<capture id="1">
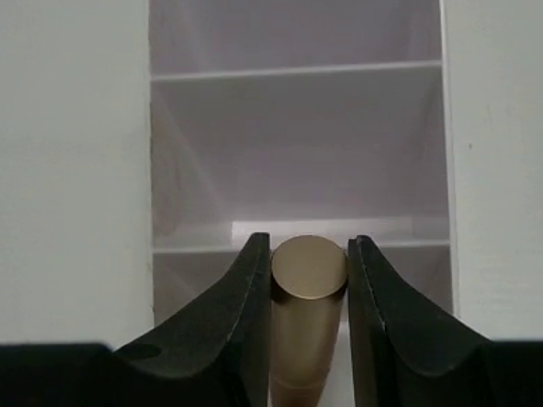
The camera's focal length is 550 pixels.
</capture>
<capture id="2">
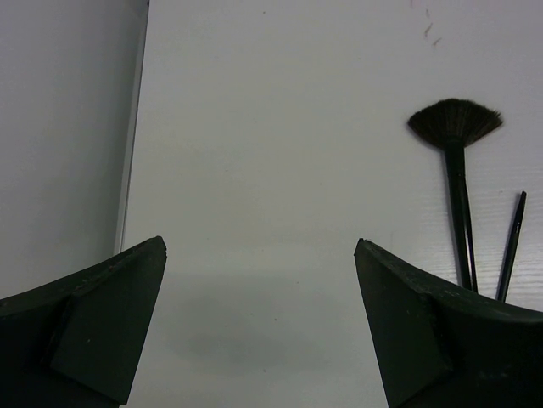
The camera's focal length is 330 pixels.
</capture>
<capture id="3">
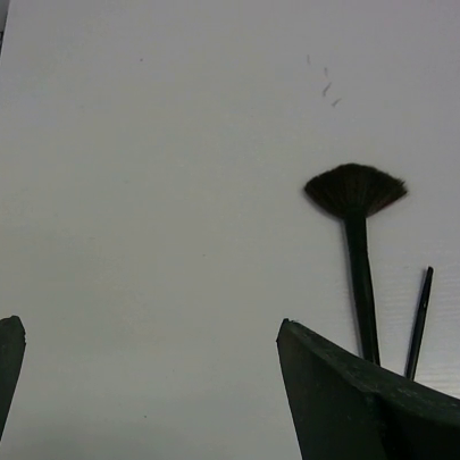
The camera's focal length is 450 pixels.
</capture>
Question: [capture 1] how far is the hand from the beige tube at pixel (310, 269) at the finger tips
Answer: Approximately 19mm.

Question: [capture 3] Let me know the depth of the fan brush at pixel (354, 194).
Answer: Approximately 368mm.

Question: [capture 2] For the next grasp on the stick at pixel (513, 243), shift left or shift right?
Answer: Right.

